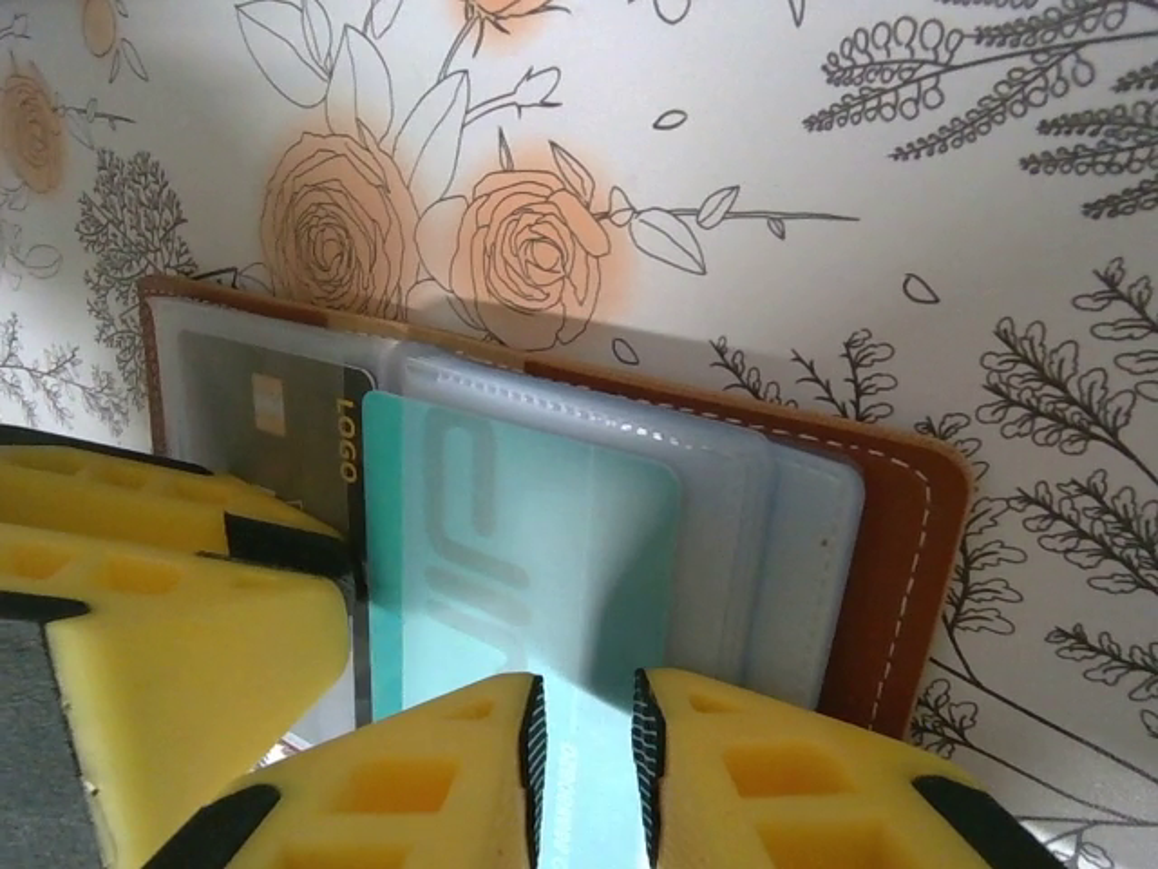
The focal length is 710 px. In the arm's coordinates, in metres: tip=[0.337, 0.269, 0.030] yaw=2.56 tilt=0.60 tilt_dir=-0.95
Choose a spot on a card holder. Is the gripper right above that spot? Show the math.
Card holder: pixel (900, 580)
Going straight down, the gripper lands at: (609, 687)
Offset right in the image ≈ 0.034 m
Offset up in the image ≈ 0.020 m
Image right, in the arm's axes = (cos(yaw), sin(yaw)) = (cos(2.56), sin(2.56)) = (-0.836, 0.549)
Image up, in the arm's axes = (-sin(yaw), cos(yaw)) = (-0.549, -0.836)
Move = offset right × image right + offset up × image up = 0.034 × (-0.836, 0.549) + 0.020 × (-0.549, -0.836) = (-0.039, 0.002) m
Goal = tip + move = (0.337, 0.269) + (-0.039, 0.002) = (0.298, 0.271) m
Length of the move = √((-0.039)² + 0.002²) = 0.039 m
Lined up (within 0.02 m)? 0.039 ≥ 0.02, so no
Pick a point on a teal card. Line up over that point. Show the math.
Teal card: pixel (527, 545)
Going straight down, the gripper lands at: (609, 687)
Offset right in the image ≈ -0.013 m
Offset up in the image ≈ 0.018 m
Image right, in the arm's axes = (cos(yaw), sin(yaw)) = (cos(2.56), sin(2.56)) = (-0.836, 0.549)
Image up, in the arm's axes = (-sin(yaw), cos(yaw)) = (-0.549, -0.836)
Move = offset right × image right + offset up × image up = -0.013 × (-0.836, 0.549) + 0.018 × (-0.549, -0.836) = (0.001, -0.022) m
Goal = tip + move = (0.337, 0.269) + (0.001, -0.022) = (0.338, 0.247) m
Length of the move = √(0.001² + (-0.022)²) = 0.022 m
Lined up before moving (within 0.02 m)? 0.022 ≥ 0.02, so no
